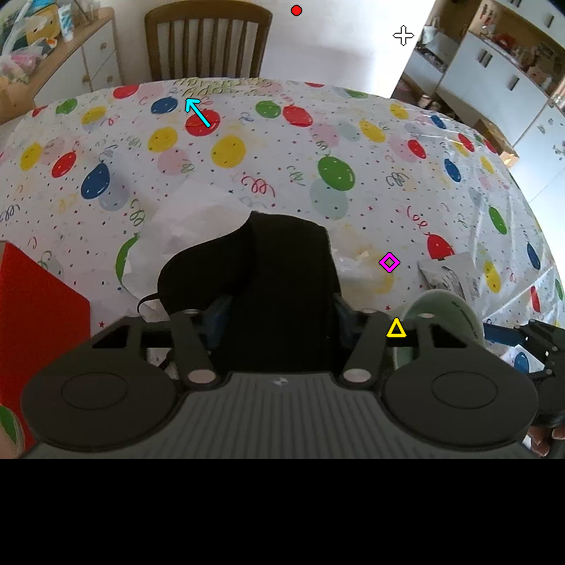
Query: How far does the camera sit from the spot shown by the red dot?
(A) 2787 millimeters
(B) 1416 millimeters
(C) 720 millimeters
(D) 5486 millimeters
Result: (C)
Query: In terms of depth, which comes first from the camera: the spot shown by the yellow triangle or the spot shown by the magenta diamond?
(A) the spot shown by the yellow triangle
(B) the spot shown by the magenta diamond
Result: (A)
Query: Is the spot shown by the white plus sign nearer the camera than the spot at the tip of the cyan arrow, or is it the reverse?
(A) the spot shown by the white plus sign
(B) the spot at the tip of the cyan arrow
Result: (B)
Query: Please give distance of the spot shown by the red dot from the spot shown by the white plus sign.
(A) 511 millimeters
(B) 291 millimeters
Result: (A)
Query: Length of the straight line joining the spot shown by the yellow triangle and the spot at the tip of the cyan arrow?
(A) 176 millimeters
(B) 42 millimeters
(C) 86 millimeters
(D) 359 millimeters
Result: (D)
